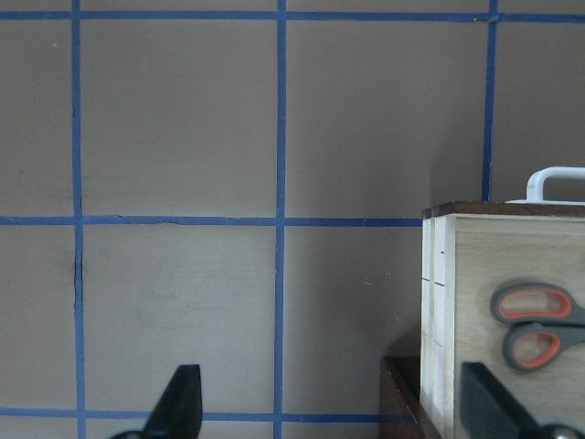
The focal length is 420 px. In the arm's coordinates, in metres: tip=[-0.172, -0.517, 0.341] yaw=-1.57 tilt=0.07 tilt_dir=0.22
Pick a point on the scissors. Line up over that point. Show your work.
Scissors: at (545, 315)
Spot straight below the gripper: (310, 256)
Gap right in the image: about 0.208 m
Gap up in the image: about -0.039 m
Image right, in the arm's axes = (cos(yaw), sin(yaw)) = (cos(-1.57), sin(-1.57)) = (0.001, -1.000)
Image up, in the arm's axes = (-sin(yaw), cos(yaw)) = (1.000, 0.001)
Move = gap right * image right + gap up * image up = 0.208 * (0.001, -1.000) + (-0.039) * (1.000, 0.001) = (-0.039, -0.208) m
Goal = tip + move = (-0.172, -0.517) + (-0.039, -0.208) = (-0.211, -0.725) m
Length of the move = sqrt((-0.039)^2 + (-0.208)^2) = 0.212 m
Lined up before moving (within 0.02 m)? 0.212 >= 0.02, so no
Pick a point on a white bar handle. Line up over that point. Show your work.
White bar handle: at (535, 187)
Spot straight below the gripper: (310, 256)
Gap right in the image: about 0.188 m
Gap up in the image: about 0.075 m
Image right, in the arm's axes = (cos(yaw), sin(yaw)) = (cos(-1.57), sin(-1.57)) = (0.001, -1.000)
Image up, in the arm's axes = (-sin(yaw), cos(yaw)) = (1.000, 0.001)
Move = gap right * image right + gap up * image up = 0.188 * (0.001, -1.000) + 0.075 * (1.000, 0.001) = (0.075, -0.188) m
Goal = tip + move = (-0.172, -0.517) + (0.075, -0.188) = (-0.097, -0.705) m
Length of the move = sqrt(0.075^2 + (-0.188)^2) = 0.202 m
Lined up before moving (within 0.02 m)? 0.202 >= 0.02, so no
